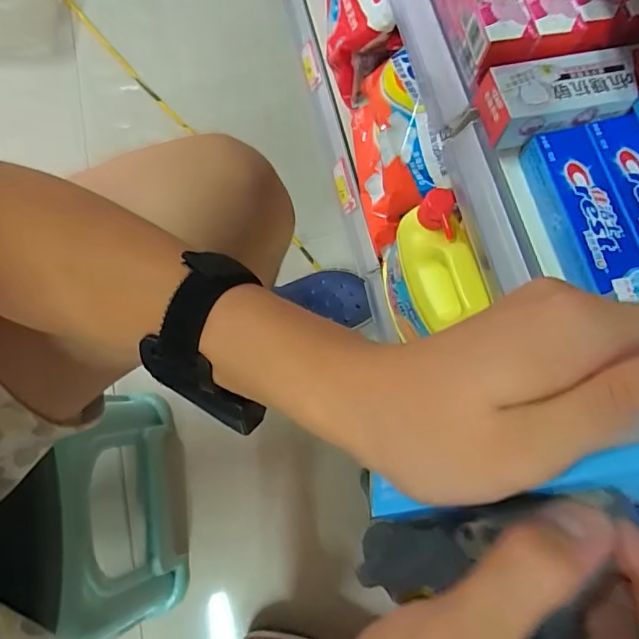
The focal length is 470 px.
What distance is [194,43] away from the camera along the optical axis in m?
1.416

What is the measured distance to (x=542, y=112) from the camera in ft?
1.070

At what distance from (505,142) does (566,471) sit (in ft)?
0.894

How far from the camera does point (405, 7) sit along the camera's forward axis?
559 millimetres

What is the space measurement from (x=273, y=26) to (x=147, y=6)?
0.358 metres

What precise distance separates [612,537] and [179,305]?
18.1 cm

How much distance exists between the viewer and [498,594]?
0.141 meters

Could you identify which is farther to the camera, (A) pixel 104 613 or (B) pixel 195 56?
(B) pixel 195 56

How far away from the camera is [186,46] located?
1.421 metres

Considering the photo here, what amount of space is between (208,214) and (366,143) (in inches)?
17.26

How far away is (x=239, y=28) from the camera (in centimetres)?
137.3

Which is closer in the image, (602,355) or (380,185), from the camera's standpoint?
(602,355)

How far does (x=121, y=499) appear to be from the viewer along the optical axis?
2.514 feet

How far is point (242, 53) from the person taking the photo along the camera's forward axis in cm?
144.3

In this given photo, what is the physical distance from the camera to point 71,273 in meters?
0.223

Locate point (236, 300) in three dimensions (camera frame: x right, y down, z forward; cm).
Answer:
(-3.7, -0.9, 20.9)

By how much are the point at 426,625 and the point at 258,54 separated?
5.282 ft

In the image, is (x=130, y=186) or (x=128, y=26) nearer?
(x=130, y=186)

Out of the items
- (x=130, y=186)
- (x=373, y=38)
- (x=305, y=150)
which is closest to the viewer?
(x=130, y=186)

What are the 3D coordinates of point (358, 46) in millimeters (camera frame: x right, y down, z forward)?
(55, -387, 654)

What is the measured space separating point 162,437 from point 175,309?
646 mm

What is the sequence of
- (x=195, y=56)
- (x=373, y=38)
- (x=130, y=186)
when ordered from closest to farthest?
1. (x=130, y=186)
2. (x=373, y=38)
3. (x=195, y=56)

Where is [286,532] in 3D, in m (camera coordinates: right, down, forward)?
(-0.056, 0.357, 0.805)
